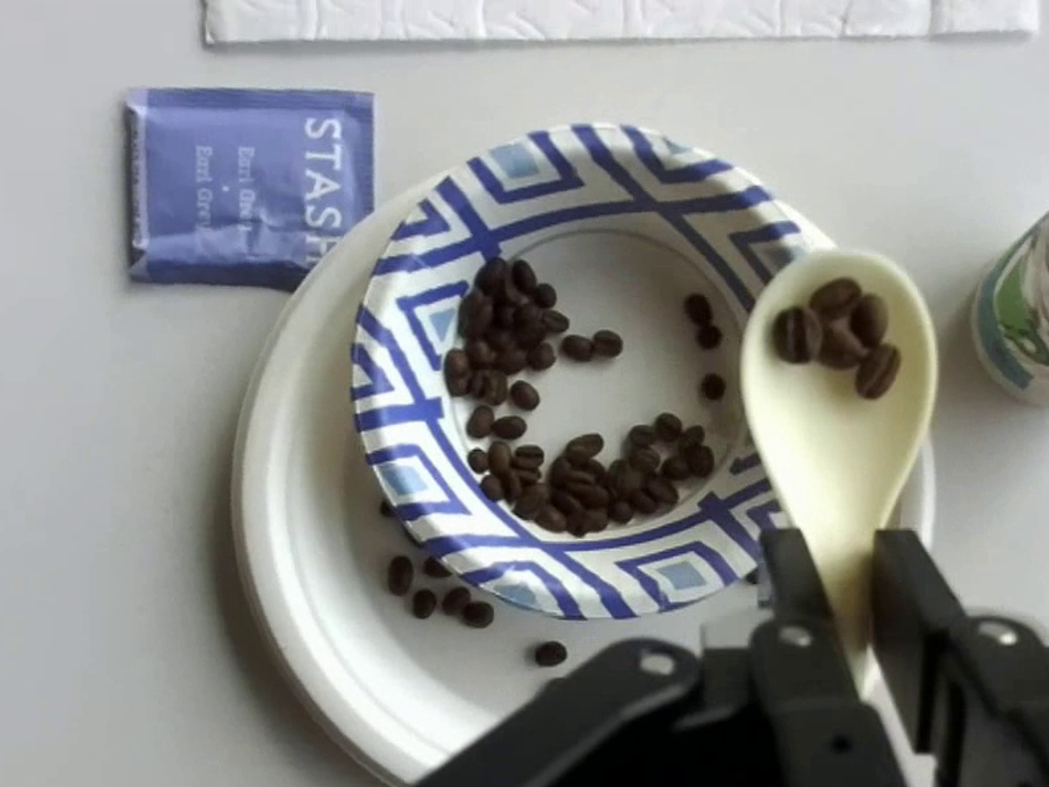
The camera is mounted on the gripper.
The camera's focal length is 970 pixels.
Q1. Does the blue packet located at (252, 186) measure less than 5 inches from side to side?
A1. Yes.

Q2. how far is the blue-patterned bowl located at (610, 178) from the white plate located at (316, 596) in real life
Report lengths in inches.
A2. My estimate is 6.4 inches.

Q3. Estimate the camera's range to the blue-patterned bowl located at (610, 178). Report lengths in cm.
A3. Roughly 30.3 centimetres.

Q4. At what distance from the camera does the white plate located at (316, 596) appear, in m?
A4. Maybe 0.313 metres.

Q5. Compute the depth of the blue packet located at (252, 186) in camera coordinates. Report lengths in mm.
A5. The camera is 314 millimetres from the blue packet located at (252, 186).

